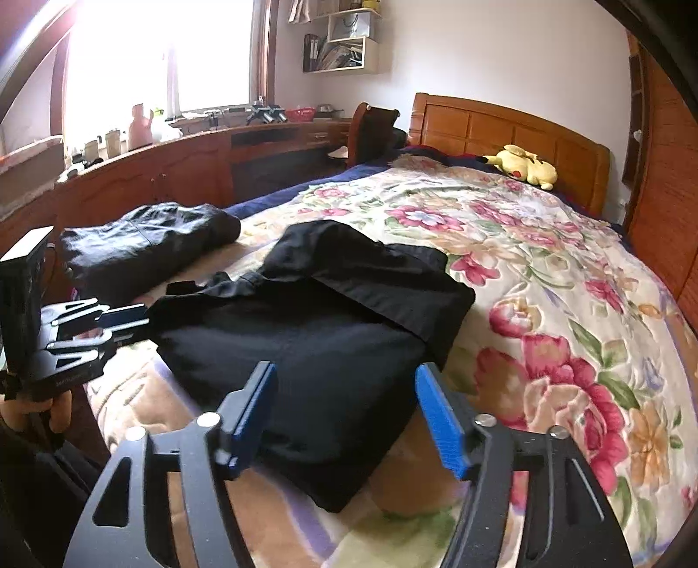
how far away is the point at (291, 64) from the camera in this shot
Answer in centimetres. Digits only.
152.8
In terms of depth, which comes first from the camera: the point at (446, 450) or the point at (486, 377)?
point at (446, 450)
What distance separates the point at (412, 454) from the camera? Answer in centimetres. Digits only.
22.9
what depth is the point at (561, 168) at
Answer in centimetres. Digits only.
117.3
In this image, is the point at (221, 119) over 70 centimeters away from the camera?
Yes
distance the point at (561, 168) and the point at (221, 119)
Answer in centimetres. Digits only.
223.1
The point at (361, 533) — depth? Answer in centimetres. Digits only.
16.7
